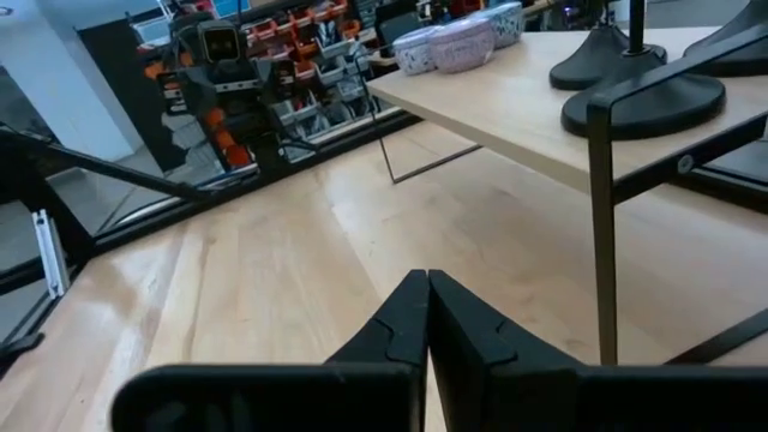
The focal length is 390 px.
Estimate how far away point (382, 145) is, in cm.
71.5
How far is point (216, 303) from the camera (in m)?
0.438
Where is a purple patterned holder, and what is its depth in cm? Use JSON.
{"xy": [462, 41], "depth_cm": 37.5}
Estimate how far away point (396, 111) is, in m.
0.827
